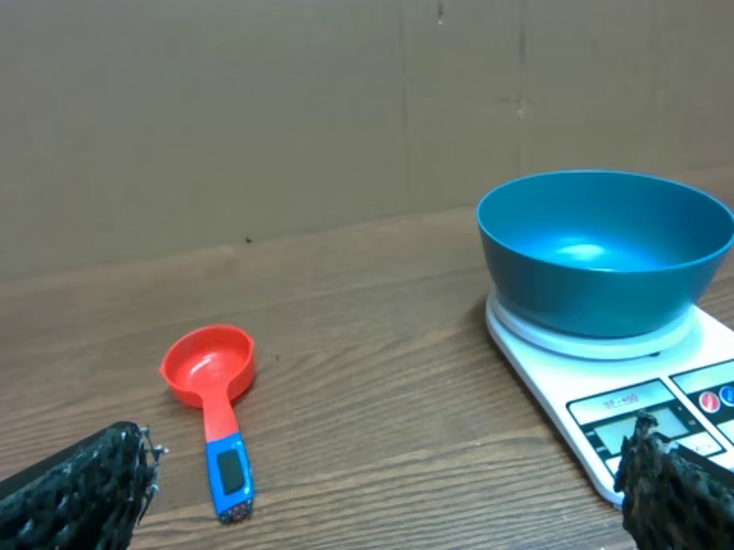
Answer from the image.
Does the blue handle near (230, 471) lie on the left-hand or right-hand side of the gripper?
Left
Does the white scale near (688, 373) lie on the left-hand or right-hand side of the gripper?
Right
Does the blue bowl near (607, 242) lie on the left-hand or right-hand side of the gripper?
Right
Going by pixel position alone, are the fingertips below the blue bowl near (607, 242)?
Yes
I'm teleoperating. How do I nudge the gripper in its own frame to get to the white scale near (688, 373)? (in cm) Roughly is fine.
Right: 19cm, down: 12cm, forward: 18cm
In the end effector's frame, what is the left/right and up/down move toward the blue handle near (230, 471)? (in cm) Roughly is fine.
Left: 9cm, down: 15cm
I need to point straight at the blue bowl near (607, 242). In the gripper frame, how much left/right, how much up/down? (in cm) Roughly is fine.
Right: 18cm, down: 8cm
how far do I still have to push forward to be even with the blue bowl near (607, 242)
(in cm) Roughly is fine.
About 31cm
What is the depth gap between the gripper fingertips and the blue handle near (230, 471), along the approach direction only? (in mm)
About 135mm
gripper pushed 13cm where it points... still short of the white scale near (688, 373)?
Yes
